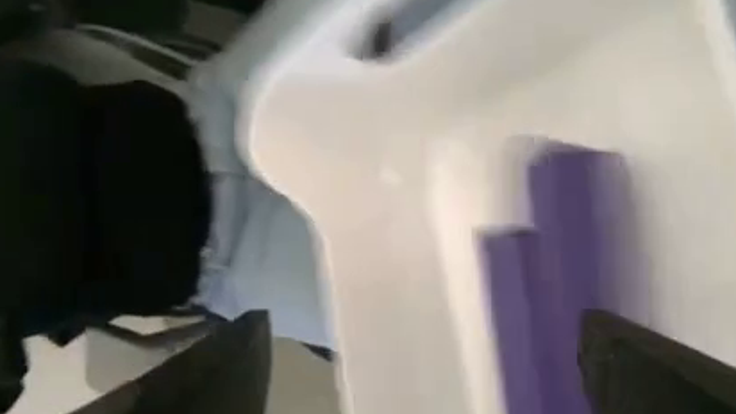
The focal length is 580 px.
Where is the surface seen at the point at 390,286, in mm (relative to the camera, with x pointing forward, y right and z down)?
(199, 8, 28)

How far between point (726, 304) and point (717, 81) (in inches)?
2.30

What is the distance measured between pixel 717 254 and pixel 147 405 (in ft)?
0.48

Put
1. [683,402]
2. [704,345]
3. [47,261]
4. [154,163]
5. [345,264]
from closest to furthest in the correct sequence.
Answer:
[683,402] → [704,345] → [345,264] → [47,261] → [154,163]

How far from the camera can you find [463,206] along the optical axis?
22.0 centimetres

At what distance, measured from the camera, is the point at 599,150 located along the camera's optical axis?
0.584ft

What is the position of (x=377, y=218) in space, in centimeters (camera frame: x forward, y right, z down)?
(20.6, 0.3, 0.4)

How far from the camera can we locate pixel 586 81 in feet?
0.60

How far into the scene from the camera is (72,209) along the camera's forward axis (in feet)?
1.76

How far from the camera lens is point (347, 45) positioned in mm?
177

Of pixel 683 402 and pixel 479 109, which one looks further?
pixel 479 109

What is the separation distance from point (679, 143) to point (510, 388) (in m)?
0.09

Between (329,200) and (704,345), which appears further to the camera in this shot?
(329,200)

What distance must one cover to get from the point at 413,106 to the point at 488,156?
3.3 centimetres

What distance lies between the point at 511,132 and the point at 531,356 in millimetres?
79

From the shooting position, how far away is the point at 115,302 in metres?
0.57

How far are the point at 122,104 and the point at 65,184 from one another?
106 mm

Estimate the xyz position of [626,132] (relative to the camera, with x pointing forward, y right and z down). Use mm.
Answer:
(172, 77, -22)

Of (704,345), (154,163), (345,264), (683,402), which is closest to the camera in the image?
(683,402)

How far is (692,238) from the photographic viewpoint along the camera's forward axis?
0.512ft

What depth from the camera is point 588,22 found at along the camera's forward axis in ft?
0.57

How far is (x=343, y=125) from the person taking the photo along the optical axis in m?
0.20

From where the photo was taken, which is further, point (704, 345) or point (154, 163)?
point (154, 163)
